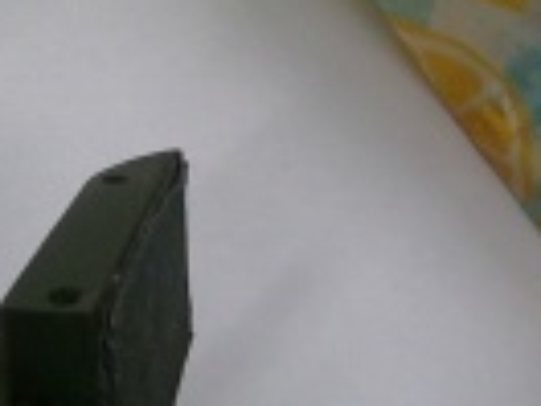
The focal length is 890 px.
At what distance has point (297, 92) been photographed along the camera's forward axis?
17.8 cm

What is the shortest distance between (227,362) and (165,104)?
5.1cm

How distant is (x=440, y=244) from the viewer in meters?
0.17

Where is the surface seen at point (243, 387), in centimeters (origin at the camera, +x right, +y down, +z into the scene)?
(-0.4, 3.1, 15.2)

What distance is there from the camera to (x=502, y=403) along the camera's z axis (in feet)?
0.53

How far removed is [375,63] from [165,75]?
44 millimetres

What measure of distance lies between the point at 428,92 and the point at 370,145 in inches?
0.76

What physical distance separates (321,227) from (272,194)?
0.036ft

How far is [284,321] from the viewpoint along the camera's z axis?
159 millimetres

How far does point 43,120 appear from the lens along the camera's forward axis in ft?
0.54

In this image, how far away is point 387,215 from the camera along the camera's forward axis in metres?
0.17

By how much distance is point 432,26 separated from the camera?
16.9 cm

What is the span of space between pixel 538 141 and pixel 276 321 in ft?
0.20

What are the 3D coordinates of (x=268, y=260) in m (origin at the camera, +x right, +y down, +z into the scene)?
(0.000, 0.010, 0.162)

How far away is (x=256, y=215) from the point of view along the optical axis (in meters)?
0.17

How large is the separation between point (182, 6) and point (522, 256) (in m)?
0.09

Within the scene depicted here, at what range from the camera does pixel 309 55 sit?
0.18m

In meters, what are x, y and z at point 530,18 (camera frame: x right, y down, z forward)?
(0.045, -0.032, 0.150)
